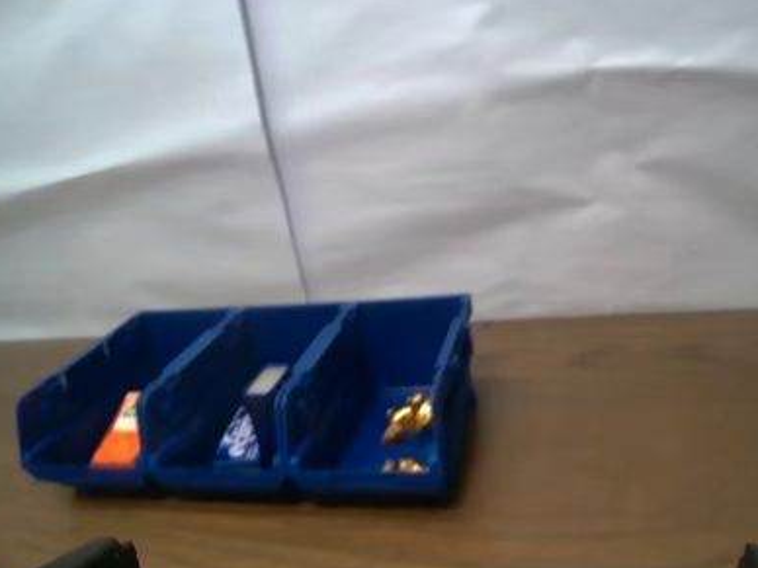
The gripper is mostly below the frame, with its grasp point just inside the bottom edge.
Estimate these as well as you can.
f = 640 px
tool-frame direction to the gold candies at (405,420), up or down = down
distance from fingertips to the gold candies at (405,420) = 14.6 inches
